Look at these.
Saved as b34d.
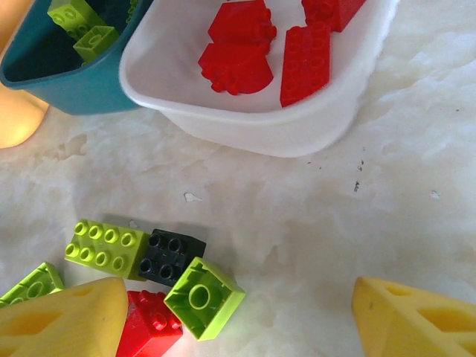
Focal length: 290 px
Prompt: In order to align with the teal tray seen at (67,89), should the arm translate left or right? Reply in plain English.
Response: left

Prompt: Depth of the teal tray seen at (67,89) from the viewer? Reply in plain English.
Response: I'd say 0.240 m.

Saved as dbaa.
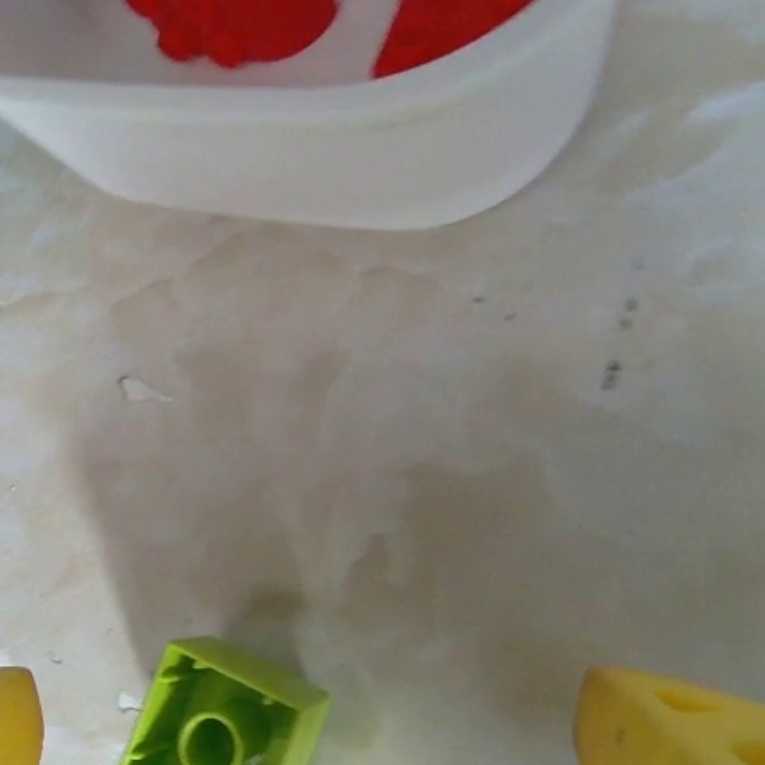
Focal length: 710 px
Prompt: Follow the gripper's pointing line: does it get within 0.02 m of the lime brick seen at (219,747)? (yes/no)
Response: no

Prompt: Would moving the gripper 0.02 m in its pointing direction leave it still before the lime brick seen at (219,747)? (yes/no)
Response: yes

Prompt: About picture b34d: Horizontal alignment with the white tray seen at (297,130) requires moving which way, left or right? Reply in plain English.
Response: For the white tray seen at (297,130), it's right.

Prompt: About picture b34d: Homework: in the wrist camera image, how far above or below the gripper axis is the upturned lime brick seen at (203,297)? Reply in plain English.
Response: 0.058 m down in the tool frame.

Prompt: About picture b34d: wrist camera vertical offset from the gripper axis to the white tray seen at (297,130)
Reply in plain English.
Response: Shift 0.025 m up to line up.

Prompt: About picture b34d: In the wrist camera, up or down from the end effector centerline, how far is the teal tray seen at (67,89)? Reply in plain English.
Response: It's 0.037 m up.

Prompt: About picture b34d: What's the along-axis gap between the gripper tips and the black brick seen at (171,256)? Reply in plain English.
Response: Estimated 0.073 m.

